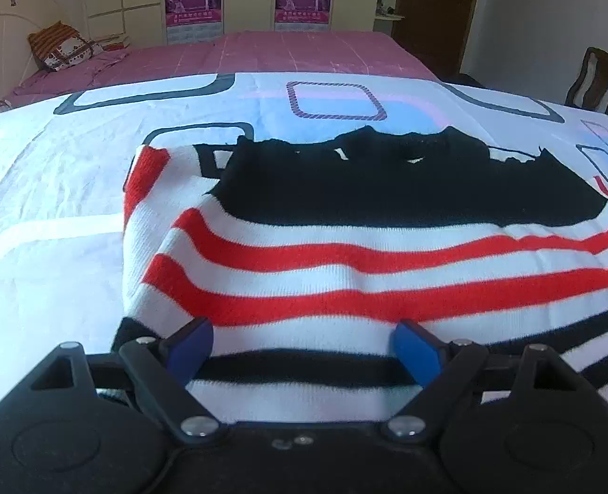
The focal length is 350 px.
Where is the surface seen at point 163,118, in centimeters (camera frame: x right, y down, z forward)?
(-14.5, -13.2, 32.4)

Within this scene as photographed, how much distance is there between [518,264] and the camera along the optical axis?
0.570ft

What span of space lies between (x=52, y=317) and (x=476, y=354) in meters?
0.20

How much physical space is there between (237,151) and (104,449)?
0.23 m

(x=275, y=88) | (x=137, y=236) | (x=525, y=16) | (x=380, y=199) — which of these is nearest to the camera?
(x=137, y=236)

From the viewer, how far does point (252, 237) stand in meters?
0.19

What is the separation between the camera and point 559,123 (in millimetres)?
442

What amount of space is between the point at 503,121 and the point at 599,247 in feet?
0.82

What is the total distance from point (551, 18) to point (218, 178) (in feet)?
9.71

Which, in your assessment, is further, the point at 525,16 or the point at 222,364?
the point at 525,16

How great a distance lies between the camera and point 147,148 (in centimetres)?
21.9

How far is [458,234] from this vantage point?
19.7cm

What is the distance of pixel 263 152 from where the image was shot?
25.6cm

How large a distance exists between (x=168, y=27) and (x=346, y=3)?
123.0 cm

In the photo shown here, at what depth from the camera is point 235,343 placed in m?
0.14

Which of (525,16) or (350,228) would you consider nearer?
(350,228)

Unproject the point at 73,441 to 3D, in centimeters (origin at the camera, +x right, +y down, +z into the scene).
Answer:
(-4.3, 3.6, 4.7)

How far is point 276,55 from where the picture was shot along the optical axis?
124.3cm

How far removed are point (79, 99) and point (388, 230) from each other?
0.44 meters

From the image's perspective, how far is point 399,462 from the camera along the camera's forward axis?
0.165 feet

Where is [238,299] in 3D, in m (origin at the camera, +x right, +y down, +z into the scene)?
(-0.031, 0.025, 0.162)

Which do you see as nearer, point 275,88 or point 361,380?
point 361,380

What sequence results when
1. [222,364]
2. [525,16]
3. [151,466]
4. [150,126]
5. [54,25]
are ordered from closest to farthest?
[151,466]
[222,364]
[150,126]
[54,25]
[525,16]
